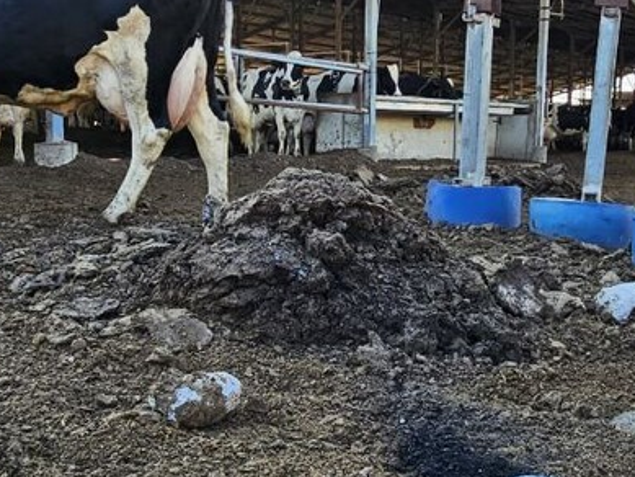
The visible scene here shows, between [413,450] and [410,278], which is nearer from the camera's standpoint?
[413,450]

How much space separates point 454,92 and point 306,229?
606 inches

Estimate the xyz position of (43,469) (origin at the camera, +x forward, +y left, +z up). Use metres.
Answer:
(2.11, 0.68, -0.57)

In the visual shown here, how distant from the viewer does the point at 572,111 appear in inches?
1047

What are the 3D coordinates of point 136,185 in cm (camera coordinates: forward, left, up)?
(531, 113, 34)

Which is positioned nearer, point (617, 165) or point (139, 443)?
point (139, 443)

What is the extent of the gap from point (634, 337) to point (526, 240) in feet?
7.41

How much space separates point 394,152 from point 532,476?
11.4m

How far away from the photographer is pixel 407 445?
226 centimetres

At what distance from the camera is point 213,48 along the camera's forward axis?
560 cm

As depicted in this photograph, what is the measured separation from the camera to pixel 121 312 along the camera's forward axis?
10.7 ft

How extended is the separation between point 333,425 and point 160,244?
1.71 metres

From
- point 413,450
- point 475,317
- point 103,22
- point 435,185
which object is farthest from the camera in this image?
point 435,185

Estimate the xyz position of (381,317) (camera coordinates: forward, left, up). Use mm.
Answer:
(3279, -258, -313)

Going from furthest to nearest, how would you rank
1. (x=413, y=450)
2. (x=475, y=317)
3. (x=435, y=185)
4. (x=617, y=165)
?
(x=617, y=165) → (x=435, y=185) → (x=475, y=317) → (x=413, y=450)

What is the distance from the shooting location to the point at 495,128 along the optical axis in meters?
15.7

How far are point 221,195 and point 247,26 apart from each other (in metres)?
22.7

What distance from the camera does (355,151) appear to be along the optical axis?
11.5 metres

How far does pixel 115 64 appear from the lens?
17.0 ft

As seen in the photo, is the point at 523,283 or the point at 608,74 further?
the point at 608,74

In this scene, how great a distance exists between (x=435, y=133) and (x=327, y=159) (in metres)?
3.80

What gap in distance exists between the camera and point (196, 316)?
125 inches

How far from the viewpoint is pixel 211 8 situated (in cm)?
541
